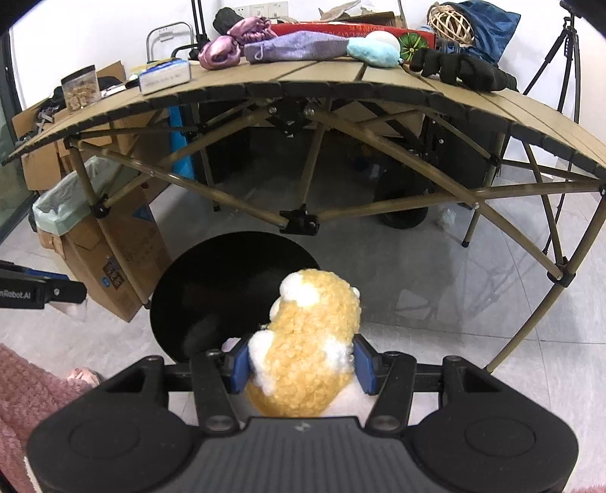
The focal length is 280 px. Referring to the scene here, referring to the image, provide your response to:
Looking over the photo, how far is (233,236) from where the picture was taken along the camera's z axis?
39.5 cm

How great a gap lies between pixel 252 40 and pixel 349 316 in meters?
0.378

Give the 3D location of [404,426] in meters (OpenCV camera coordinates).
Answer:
(0.023, 0.035, 0.055)

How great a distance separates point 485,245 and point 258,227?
2.398 feet

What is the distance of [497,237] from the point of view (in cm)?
80.2

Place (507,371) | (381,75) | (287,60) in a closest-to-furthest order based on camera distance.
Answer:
(381,75) < (287,60) < (507,371)

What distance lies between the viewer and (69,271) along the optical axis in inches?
24.35

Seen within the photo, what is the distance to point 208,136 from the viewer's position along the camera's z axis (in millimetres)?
287

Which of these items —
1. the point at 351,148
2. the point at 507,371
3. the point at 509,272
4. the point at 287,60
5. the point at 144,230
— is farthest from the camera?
the point at 351,148

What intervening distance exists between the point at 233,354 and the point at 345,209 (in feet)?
0.848

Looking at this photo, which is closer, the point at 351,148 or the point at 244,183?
the point at 244,183

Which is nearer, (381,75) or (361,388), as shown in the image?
(361,388)

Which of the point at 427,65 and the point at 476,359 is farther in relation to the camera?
the point at 476,359

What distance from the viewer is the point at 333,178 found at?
104.7 cm

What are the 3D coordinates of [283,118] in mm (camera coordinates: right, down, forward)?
(-21, -153, 246)

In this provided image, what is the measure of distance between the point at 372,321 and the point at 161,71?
23.30 inches

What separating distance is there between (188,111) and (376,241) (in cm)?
77.8

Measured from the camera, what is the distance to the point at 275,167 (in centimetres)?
112.1

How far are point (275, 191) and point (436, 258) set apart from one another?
599mm

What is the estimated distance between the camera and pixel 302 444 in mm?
50

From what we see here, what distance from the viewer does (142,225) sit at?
0.592 m

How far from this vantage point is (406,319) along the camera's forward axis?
2.001 ft

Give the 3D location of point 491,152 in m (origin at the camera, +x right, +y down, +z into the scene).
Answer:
(0.462, -0.301, 0.537)
